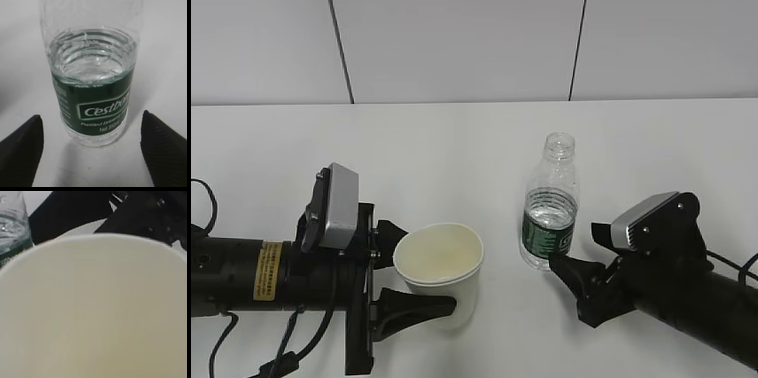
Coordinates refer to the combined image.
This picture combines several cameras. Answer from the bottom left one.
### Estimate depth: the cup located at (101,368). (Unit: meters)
0.145

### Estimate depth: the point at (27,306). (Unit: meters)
0.109

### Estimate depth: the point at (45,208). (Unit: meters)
0.264

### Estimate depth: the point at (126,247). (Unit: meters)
0.110

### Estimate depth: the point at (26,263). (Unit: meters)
0.104

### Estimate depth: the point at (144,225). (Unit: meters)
0.199

